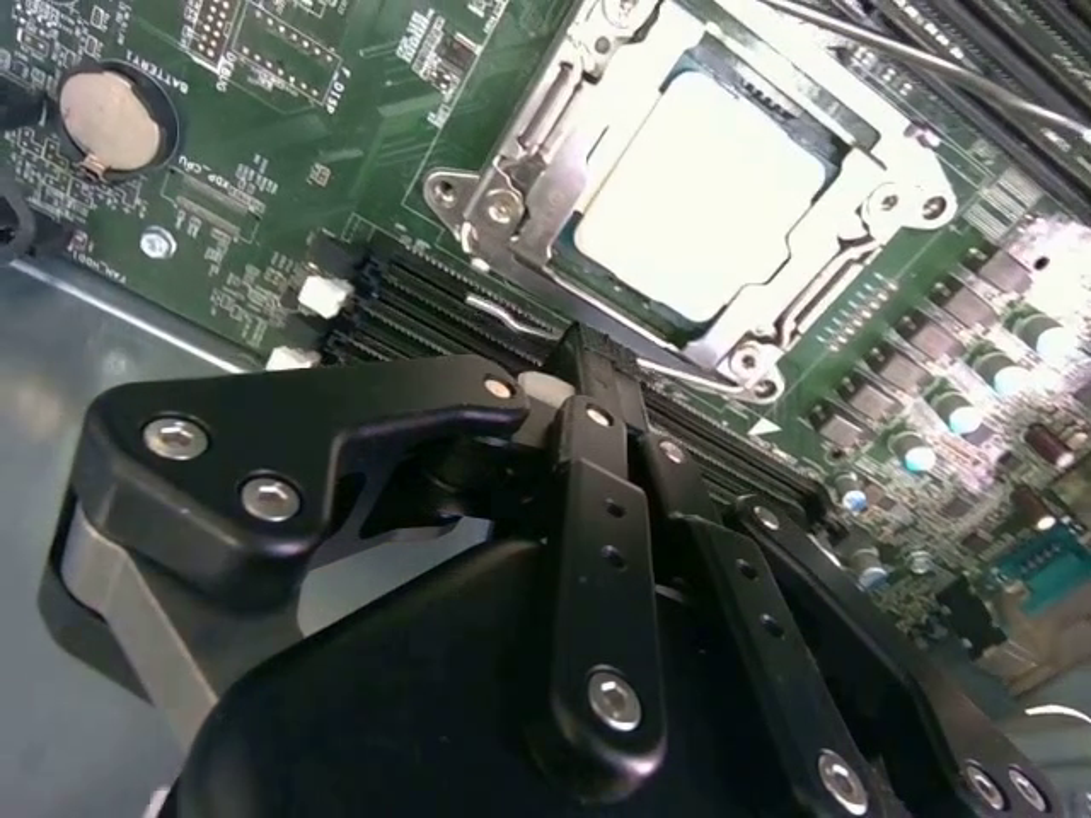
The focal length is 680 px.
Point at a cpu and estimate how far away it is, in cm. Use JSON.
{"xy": [691, 195], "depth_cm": 14.4}
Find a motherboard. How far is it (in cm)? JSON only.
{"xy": [275, 154], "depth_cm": 14.8}
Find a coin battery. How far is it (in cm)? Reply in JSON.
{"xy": [108, 115], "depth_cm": 13.9}
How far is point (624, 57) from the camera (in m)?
0.131
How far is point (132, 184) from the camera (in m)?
0.152
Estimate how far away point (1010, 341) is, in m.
0.169
